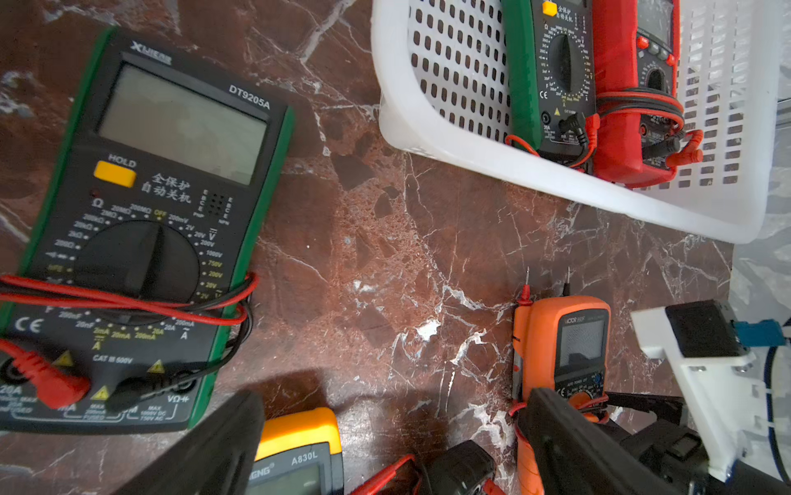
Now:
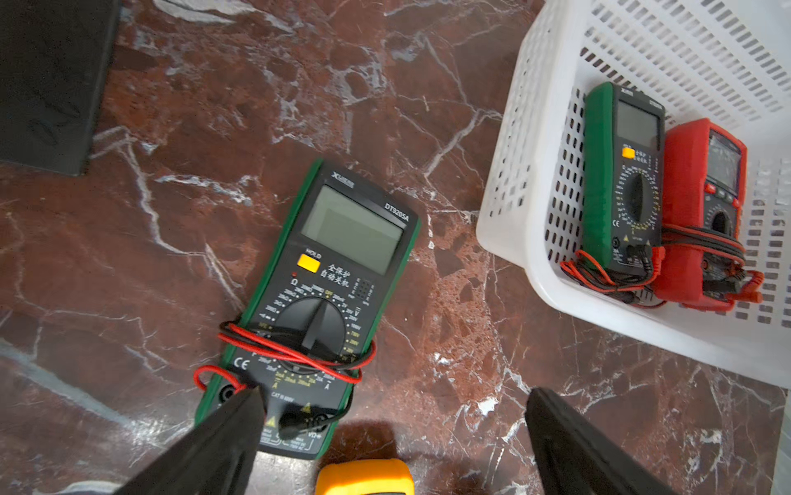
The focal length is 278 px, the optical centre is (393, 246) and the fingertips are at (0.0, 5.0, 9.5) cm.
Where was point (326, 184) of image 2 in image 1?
[126, 63]
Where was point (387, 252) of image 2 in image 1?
[249, 154]
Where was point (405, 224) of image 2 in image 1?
[266, 114]
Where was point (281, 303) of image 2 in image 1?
[82, 235]
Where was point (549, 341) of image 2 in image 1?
[491, 249]
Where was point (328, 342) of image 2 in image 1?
[172, 278]
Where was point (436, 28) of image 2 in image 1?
out of view
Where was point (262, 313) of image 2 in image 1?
[50, 252]
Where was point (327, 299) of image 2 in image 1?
[160, 222]
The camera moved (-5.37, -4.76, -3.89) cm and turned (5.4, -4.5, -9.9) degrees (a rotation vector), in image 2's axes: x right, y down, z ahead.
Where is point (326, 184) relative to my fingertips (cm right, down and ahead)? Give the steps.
Match in image 1: (126, 63)
Lens distortion: small
Without the rotation = (126, 63) rotated by (-5.4, 4.5, 9.9) degrees = (207, 73)
Disparity in x = 207 - 326 = -119 px
Pixels from centre = 207 - 393 = -186 px
Depth = (focal length * move right - pixels from centre * move ahead) / disparity = (278 * (-5.37) - (-186) * (-3.89)) / (-119) = (-1492.86 - 723.54) / (-119) = -2216.4 / (-119) = 18.6 cm
Right of the camera ≈ -4.5 cm
Down from the camera ≈ -3.9 cm
From the fingertips = (right, down, depth) - fingertips = (-4.5, -3.9, 18.6) - (0.0, 5.0, 9.5) = (-4.5, -8.9, 9.1) cm
Between the fingers? no
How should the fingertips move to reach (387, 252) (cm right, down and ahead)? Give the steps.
Match in image 1: (249, 154)
Lens distortion: small
Without the rotation = (249, 154) rotated by (-5.4, 4.5, 9.9) degrees = (294, 165)
Disparity in x = 294 - 387 = -93 px
Pixels from centre = 294 - 393 = -99 px
Depth = (focal length * move right - pixels from centre * move ahead) / disparity = (278 * (-5.37) - (-99) * (-3.89)) / (-93) = (-1492.86 - 385.11) / (-93) = -1877.97 / (-93) = 20.2 cm
Right of the camera = (x - centre x) * depth / focal length = (387 - 393) * 20.2 / 278 = -0.4 cm
Down from the camera = (y - centre y) * depth / focal length = (252 - 246) * 20.2 / 278 = 0.4 cm
From the fingertips = (right, down, depth) - fingertips = (-0.4, 0.4, 20.2) - (0.0, 5.0, 9.5) = (-0.4, -4.6, 10.7) cm
Between the fingers? no
